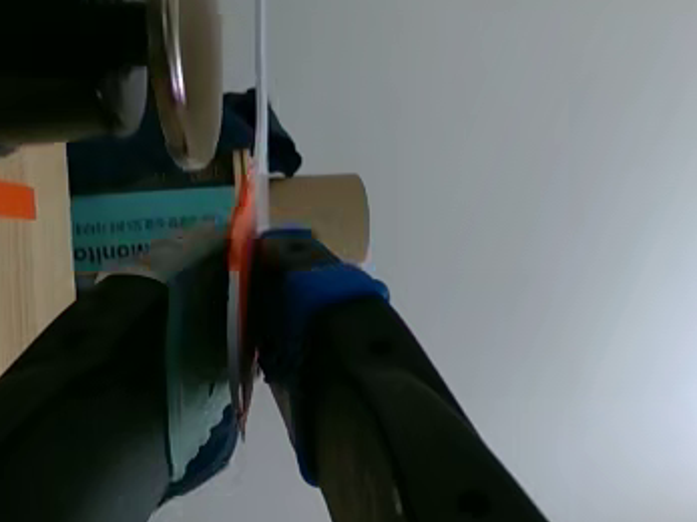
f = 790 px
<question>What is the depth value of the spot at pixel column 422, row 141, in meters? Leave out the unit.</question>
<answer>1.107</answer>
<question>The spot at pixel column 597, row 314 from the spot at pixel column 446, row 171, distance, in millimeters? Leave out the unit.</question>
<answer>426</answer>
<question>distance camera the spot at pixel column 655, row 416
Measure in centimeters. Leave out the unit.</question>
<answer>160.2</answer>
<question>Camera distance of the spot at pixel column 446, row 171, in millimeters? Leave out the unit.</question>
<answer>1145</answer>
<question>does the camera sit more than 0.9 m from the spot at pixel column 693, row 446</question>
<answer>yes</answer>
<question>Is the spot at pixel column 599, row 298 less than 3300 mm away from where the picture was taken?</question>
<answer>yes</answer>
